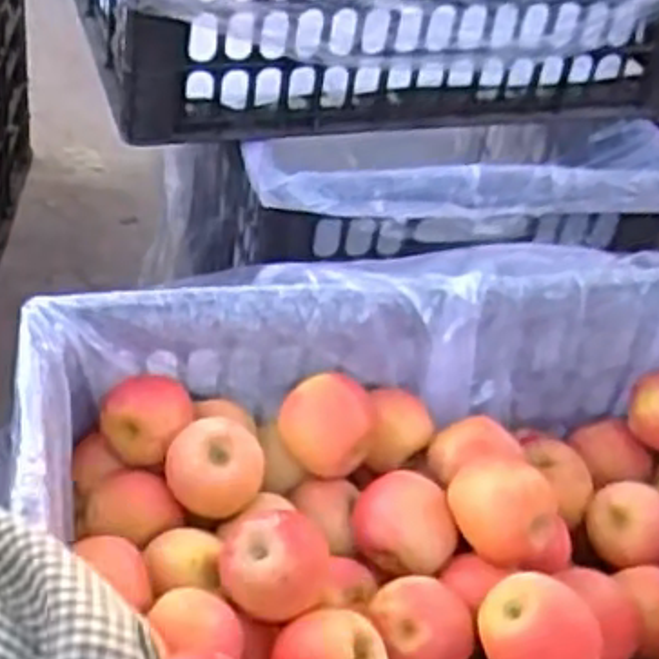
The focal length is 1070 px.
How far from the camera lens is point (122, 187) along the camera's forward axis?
1216 mm

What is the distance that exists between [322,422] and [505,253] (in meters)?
0.20

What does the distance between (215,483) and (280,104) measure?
0.31 metres

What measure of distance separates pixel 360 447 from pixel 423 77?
0.31 meters

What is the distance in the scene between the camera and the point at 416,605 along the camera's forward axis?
579 mm

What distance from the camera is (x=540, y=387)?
2.516ft

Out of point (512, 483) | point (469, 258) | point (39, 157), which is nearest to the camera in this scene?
point (512, 483)

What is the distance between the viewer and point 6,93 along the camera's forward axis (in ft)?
3.50

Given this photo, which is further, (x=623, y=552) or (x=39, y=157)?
(x=39, y=157)

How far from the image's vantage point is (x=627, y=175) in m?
0.82

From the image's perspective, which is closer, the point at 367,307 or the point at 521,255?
the point at 367,307

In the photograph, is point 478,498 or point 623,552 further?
point 623,552

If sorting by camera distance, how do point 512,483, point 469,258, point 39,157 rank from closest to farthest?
point 512,483, point 469,258, point 39,157

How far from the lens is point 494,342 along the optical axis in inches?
28.25

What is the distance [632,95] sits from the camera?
0.91 metres

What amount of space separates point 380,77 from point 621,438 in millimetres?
314

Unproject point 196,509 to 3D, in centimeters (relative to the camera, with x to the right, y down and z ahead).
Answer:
(-7.6, 10.2, 61.8)

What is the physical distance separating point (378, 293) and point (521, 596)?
198mm

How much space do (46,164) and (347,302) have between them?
0.67m

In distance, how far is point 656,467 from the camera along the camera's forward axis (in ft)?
2.56

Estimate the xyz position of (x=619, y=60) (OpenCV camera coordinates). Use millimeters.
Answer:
(238, -221, 878)

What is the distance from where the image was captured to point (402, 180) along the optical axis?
0.78 metres

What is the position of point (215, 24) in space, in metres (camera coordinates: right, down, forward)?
(-0.077, -0.207, 0.705)
